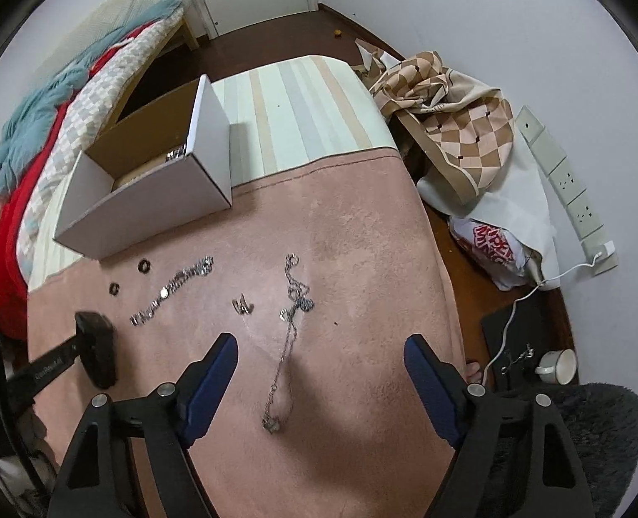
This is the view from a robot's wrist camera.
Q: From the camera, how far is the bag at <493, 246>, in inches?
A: around 16.6 in
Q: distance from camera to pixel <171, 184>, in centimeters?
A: around 15.0 cm
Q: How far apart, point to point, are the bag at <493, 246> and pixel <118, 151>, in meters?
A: around 0.615 m
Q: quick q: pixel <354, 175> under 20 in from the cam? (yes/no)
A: yes
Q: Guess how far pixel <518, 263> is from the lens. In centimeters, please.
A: around 40.4 cm
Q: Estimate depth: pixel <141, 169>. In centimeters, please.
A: around 23.2 cm
